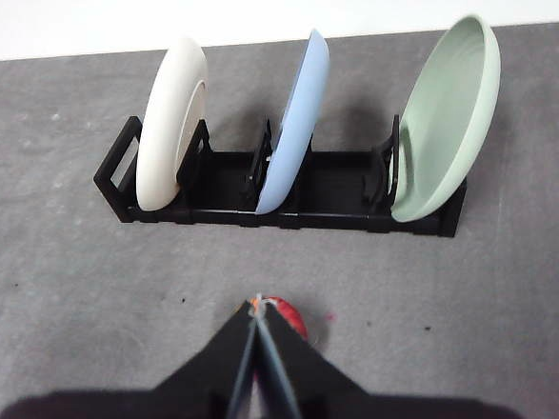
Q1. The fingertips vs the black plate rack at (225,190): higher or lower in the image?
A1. Lower

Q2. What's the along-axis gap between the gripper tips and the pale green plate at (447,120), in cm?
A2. 32.7 cm

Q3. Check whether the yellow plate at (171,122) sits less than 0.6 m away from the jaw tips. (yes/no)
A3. Yes

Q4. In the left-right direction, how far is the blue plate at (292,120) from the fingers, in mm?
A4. Right: 27 mm

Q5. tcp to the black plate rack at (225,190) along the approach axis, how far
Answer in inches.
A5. 16.5 in

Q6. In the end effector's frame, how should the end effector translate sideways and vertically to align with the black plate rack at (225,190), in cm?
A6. Left: 4.6 cm and down: 8.5 cm

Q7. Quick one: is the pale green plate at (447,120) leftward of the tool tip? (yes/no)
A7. No

